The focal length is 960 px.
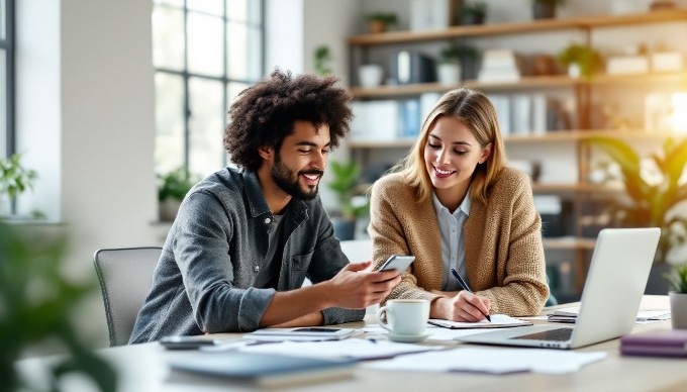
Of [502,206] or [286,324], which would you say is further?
[502,206]

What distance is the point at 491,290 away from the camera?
8.03 ft

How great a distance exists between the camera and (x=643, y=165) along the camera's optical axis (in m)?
5.73

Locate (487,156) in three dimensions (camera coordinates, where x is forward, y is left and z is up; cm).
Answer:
(280, -42, 12)

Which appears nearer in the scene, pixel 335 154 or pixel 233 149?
pixel 233 149

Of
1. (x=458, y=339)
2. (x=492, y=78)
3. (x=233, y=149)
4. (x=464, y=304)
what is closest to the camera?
(x=458, y=339)

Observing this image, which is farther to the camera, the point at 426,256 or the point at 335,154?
the point at 335,154

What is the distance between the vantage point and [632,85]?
5.92 metres

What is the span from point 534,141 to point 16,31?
3.30m

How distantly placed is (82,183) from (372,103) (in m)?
2.56

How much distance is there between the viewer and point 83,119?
15.1 feet

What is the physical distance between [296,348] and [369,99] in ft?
17.4

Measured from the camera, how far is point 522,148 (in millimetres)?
6305

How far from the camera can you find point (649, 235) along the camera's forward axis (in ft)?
6.12

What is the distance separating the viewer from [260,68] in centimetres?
630

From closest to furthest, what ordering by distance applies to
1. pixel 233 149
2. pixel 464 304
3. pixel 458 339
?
pixel 458 339 < pixel 464 304 < pixel 233 149

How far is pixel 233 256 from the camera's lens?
2.24 m

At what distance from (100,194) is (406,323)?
127 inches

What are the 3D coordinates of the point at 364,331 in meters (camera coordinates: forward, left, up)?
(1.92, -0.04, -0.27)

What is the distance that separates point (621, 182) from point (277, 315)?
4.33 metres

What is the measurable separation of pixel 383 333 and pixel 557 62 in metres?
4.58

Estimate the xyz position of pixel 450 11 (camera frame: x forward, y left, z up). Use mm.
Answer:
(6410, -714, 1235)

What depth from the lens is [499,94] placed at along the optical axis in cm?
640
